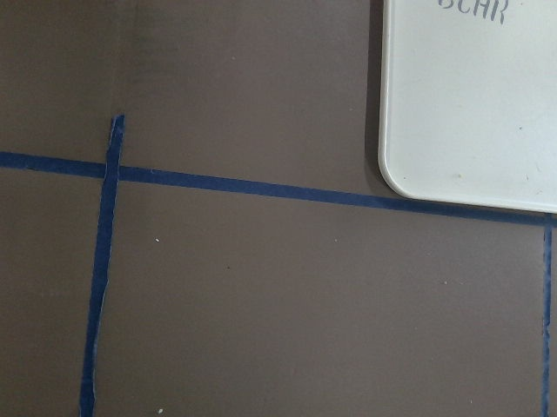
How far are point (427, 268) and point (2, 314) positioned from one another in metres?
0.315

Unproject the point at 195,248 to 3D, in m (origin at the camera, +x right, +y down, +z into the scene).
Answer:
(-0.059, 0.027, 0.286)

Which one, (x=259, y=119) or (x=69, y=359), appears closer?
(x=69, y=359)

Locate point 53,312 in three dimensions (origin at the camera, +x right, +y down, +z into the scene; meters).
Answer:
(-0.143, 0.064, 0.256)

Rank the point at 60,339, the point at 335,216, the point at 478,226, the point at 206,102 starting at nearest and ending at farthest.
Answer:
1. the point at 60,339
2. the point at 206,102
3. the point at 335,216
4. the point at 478,226

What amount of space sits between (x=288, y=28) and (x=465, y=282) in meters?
0.265

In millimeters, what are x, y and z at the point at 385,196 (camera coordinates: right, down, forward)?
(90, -12, 339)

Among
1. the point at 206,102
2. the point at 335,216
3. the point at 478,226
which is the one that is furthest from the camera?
the point at 478,226

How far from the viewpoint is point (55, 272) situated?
10.13 inches

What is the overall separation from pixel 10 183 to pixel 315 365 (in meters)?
0.246

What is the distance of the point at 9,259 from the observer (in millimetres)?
249

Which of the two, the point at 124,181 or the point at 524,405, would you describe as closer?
the point at 124,181

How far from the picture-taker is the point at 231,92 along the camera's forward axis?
30.1 centimetres

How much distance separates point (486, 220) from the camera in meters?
0.372

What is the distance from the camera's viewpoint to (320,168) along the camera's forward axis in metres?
0.321

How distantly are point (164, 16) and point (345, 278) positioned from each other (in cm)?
23.7

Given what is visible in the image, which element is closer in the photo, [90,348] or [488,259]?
[90,348]

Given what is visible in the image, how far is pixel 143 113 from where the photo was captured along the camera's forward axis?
11.01 inches

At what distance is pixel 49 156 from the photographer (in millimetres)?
260

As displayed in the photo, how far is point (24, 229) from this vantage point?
0.830ft

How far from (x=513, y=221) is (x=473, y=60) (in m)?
0.156

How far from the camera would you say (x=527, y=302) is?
0.384 meters

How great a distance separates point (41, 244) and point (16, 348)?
0.214 feet
